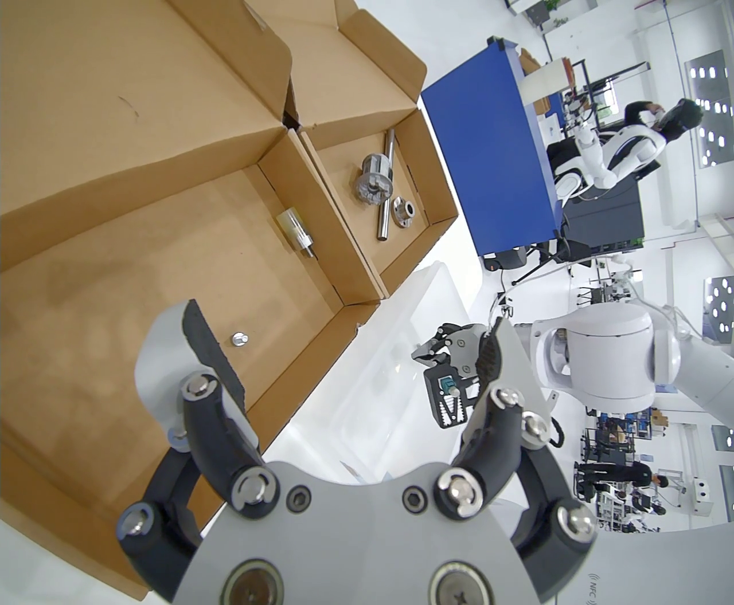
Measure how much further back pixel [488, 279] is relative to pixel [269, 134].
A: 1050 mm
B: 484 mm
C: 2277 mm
C
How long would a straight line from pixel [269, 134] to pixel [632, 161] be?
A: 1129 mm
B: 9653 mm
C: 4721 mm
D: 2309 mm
D
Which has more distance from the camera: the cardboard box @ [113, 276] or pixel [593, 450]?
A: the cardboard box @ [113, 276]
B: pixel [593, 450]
B
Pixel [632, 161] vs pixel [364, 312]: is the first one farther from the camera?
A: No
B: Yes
B
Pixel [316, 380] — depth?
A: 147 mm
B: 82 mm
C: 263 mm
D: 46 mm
C
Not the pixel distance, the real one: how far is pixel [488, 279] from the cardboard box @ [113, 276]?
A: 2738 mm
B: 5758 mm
A
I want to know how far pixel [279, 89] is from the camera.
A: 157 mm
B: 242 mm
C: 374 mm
B
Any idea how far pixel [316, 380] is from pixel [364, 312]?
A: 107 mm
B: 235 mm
A
